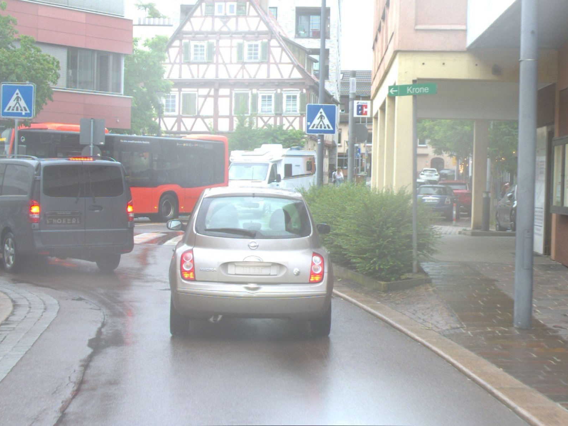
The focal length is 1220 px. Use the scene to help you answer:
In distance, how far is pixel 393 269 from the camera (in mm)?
16932

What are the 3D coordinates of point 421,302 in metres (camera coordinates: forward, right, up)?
(15.19, 1.72, -1.11)

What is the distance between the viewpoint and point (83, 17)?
146ft

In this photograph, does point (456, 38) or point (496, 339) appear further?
point (456, 38)

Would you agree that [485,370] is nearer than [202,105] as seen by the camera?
Yes

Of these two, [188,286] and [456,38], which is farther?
[456,38]

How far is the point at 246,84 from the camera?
70426 millimetres

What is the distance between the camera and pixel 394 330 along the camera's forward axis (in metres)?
13.3

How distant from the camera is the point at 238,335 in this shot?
12128 mm

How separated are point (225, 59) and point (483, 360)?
60.8 meters

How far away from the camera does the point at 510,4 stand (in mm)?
16180

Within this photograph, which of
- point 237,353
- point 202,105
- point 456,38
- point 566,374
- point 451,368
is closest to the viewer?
point 566,374

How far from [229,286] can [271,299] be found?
41 centimetres

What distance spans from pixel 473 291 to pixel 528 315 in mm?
3637

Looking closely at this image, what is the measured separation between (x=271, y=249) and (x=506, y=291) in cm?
504

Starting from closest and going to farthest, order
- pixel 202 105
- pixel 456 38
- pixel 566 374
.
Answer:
1. pixel 566 374
2. pixel 456 38
3. pixel 202 105

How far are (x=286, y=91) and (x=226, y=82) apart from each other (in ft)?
11.8

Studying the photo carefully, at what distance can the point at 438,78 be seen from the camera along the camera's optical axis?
66.1 ft

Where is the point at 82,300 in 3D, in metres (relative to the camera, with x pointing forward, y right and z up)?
(16.05, -2.66, -1.14)

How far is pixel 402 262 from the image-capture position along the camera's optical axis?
17.0 metres

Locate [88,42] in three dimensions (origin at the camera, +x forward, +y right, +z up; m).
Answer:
(44.84, -7.20, 6.24)

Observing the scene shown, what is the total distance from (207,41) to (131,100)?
2466cm

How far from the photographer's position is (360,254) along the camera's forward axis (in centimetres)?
1752
